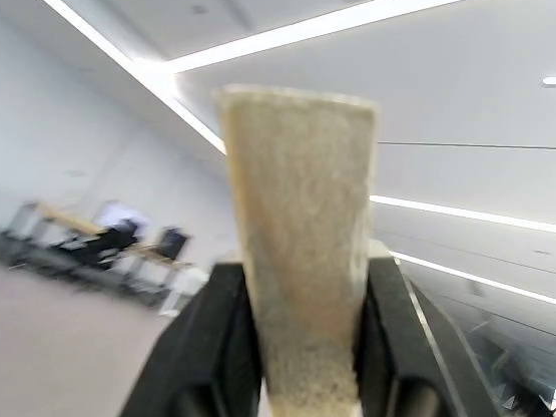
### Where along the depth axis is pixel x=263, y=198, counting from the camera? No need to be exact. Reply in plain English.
Roughly 6 cm.

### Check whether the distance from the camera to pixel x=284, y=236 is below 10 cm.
yes

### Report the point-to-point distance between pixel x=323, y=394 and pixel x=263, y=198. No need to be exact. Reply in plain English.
That's roughly 5 cm.

